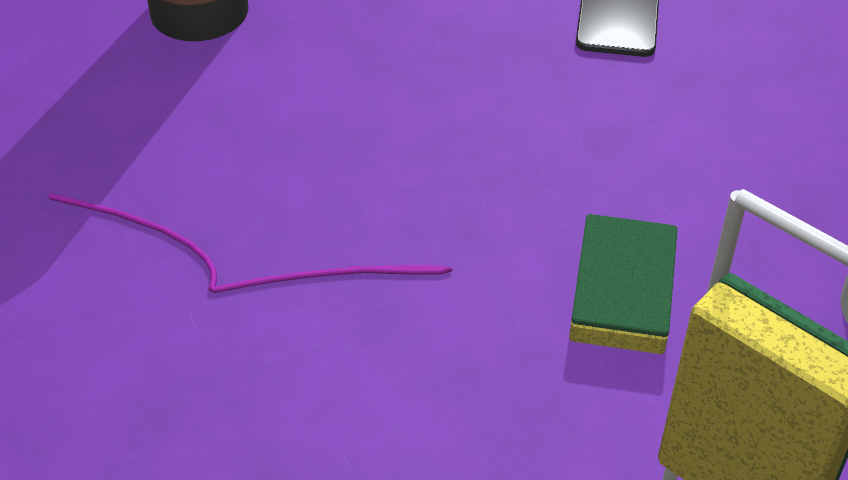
Prompt: Find the distance between the point at x=661, y=410 and the camera.
Response: 932 mm

Prompt: Report the point-to-point distance between the sponge @ x=624, y=284 and the point at x=580, y=341.
Response: 52 mm

Prompt: Compute the depth of the sponge @ x=624, y=284 in camera coordinates.
Response: 973 mm

Prompt: How far apart are the point at x=755, y=425 and the point at x=637, y=90 in real space, point to point?
Response: 637 mm

Prompt: From this vantage point, how far off is the point at x=755, y=425?
Response: 552 mm

